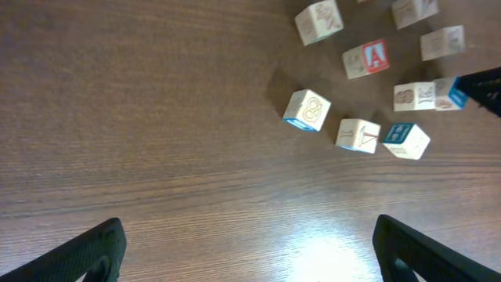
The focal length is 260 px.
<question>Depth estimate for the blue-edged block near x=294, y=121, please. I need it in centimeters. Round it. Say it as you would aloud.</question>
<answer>twenty-five centimetres</answer>
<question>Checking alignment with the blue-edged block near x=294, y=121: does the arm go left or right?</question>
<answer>right</answer>
